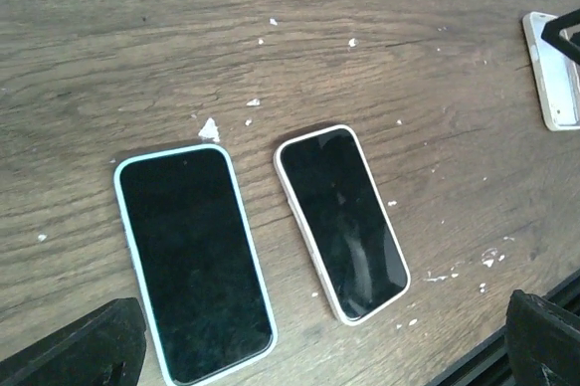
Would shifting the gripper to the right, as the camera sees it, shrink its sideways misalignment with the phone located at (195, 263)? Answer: no
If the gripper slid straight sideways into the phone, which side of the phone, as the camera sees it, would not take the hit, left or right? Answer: left
